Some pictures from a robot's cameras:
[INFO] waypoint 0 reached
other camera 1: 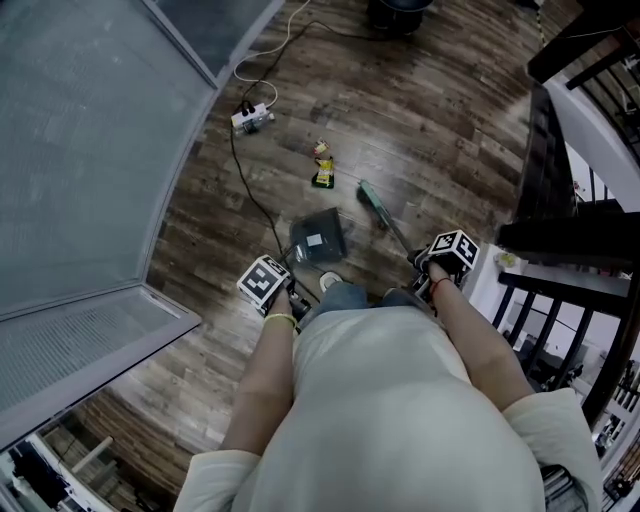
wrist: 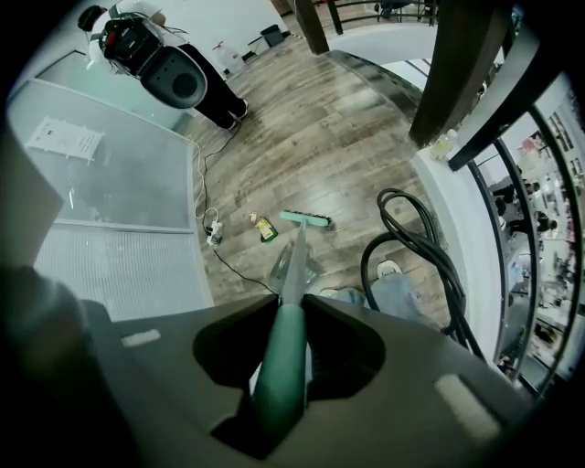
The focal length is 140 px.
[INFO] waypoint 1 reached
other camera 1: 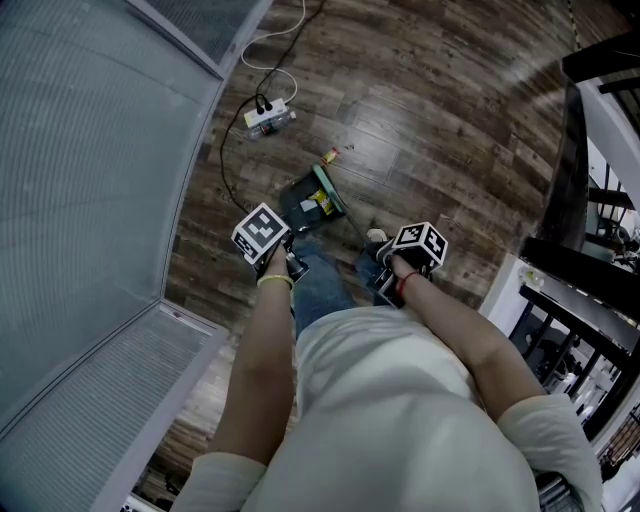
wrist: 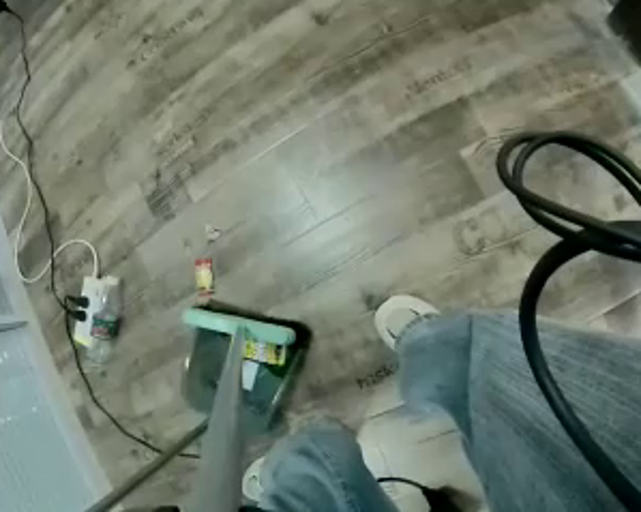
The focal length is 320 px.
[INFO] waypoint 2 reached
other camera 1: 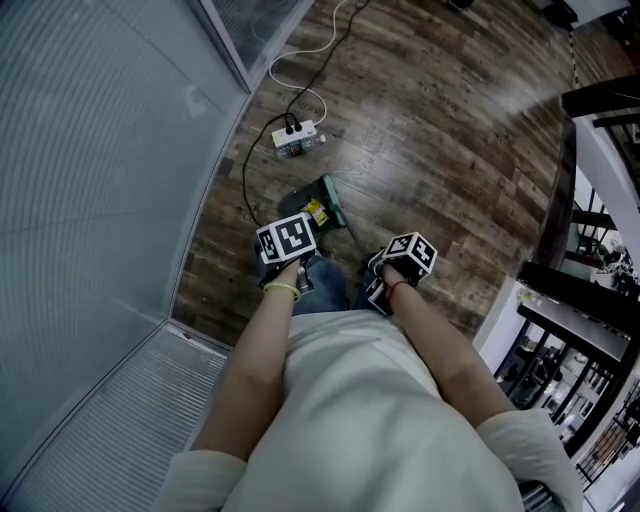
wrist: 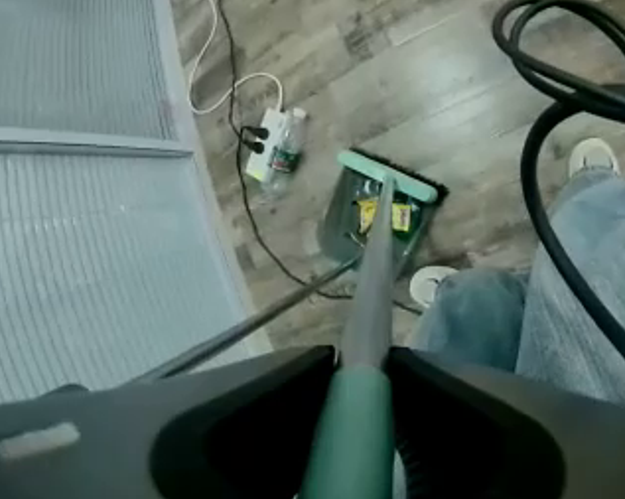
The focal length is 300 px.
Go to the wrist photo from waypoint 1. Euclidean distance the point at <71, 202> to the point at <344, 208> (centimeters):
81.2
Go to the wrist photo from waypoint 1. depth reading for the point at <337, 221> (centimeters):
73.0
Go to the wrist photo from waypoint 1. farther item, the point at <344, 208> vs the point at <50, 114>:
point at <50, 114>
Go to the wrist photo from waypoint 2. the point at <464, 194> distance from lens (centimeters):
62.7
